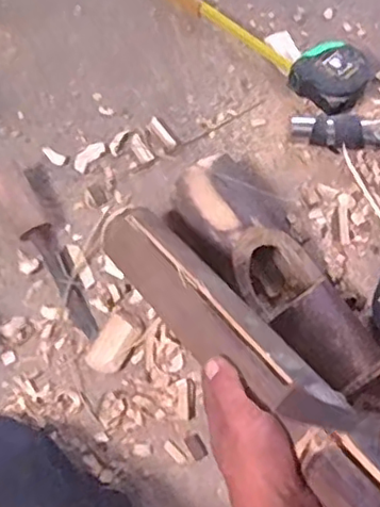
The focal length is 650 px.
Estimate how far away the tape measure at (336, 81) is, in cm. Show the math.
Edges: (301, 54), (362, 94)
Physical span ≈ 8.5 cm
Apparent span = √((362 - 301)² + (94 - 54)²) = 73 px
Distance from the camera = focal length · physical span / apparent span = 650 · 8.5 / 73 = 75.7 cm
